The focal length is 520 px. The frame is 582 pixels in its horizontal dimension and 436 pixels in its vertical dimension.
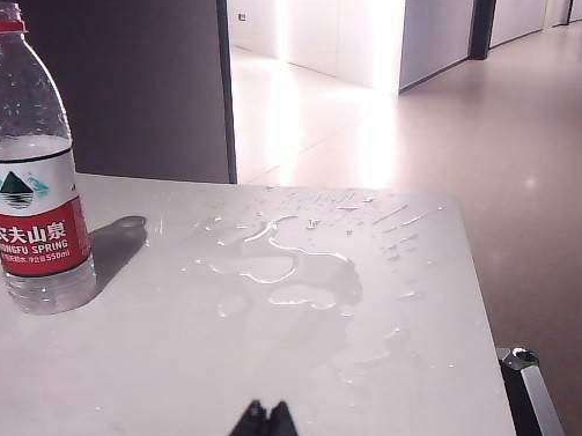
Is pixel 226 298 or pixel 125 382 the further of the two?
pixel 226 298

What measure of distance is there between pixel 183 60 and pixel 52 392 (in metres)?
2.181

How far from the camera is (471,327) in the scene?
401 mm

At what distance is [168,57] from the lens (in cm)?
225.5

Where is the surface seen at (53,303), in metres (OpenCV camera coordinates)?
(-0.185, 0.067, 0.426)

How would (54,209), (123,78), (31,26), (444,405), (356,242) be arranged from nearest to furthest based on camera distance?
(444,405)
(54,209)
(356,242)
(31,26)
(123,78)

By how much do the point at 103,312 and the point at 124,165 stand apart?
1.790 meters

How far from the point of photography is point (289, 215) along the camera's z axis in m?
0.606

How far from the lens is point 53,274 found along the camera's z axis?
1.356 feet

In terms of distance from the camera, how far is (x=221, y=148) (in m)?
2.772

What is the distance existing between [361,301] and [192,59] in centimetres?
218.4

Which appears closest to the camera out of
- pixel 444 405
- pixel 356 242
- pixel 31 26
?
pixel 444 405

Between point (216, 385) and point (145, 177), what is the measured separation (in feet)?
6.586

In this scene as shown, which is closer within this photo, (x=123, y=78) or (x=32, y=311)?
(x=32, y=311)

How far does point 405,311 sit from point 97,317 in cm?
24.5

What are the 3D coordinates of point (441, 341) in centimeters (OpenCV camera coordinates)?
(11.2, 9.2, 38.5)

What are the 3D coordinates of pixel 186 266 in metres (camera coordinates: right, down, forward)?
(-0.097, 0.045, 0.499)

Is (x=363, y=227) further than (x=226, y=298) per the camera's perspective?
Yes

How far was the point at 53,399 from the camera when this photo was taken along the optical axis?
34.2cm

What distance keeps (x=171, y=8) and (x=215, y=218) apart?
1.885 metres

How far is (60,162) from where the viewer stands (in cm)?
39.0

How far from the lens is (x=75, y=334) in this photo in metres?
0.405

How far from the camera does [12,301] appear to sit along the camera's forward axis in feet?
1.478
